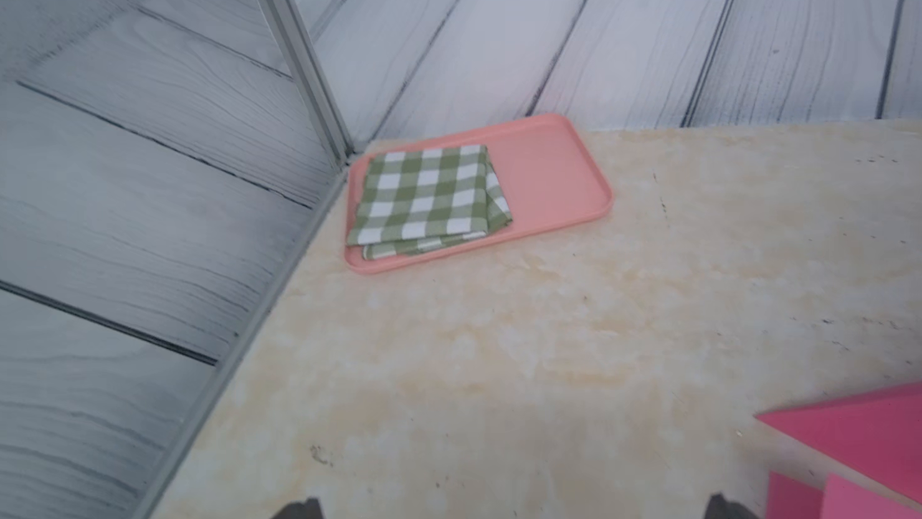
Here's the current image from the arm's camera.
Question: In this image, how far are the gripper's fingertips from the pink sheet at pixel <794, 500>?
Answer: Estimated at 26.1 cm.

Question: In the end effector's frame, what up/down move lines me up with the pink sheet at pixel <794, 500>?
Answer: Move 14.9 cm down.

